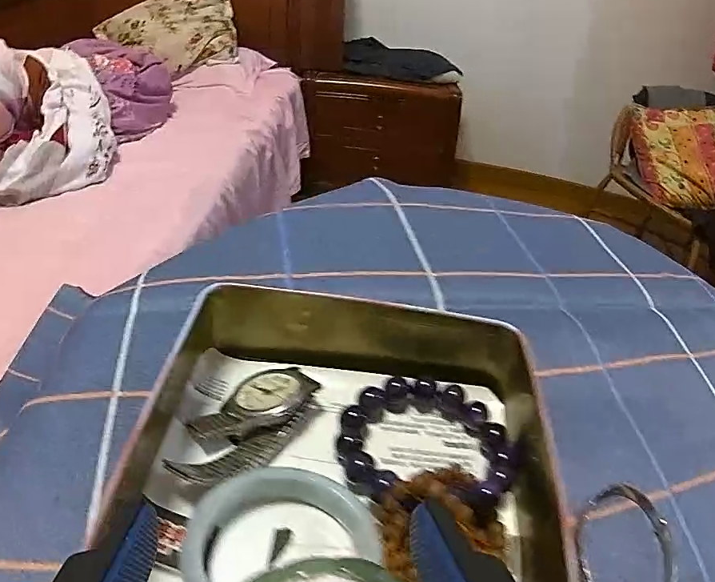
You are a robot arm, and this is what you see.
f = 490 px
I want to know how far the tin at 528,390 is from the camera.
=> 0.198 meters
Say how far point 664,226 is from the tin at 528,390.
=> 1.558 meters
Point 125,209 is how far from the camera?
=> 0.701 meters
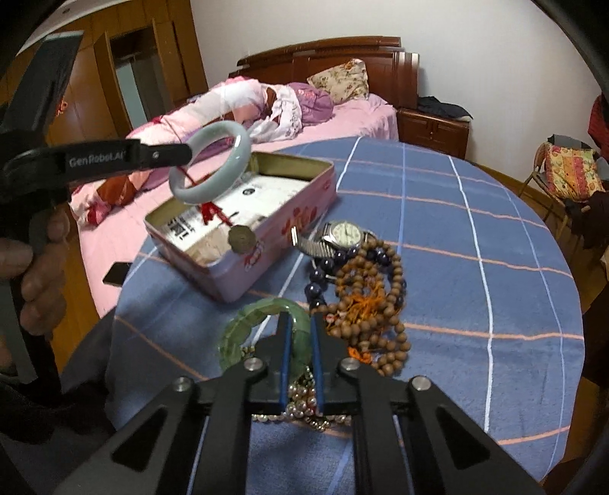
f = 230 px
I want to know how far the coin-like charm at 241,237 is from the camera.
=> 0.169 meters
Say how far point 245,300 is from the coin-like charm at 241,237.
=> 0.059 meters
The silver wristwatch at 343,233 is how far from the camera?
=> 0.218 meters
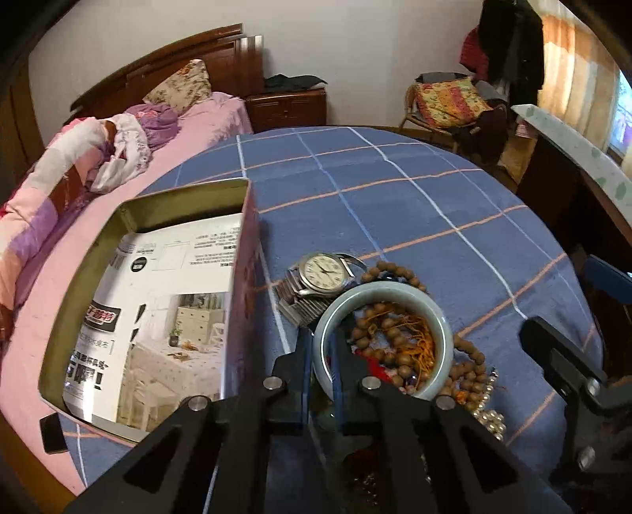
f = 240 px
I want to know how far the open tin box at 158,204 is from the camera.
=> 0.193 meters
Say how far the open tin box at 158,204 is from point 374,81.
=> 2.056 meters
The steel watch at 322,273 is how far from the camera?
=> 0.164 meters
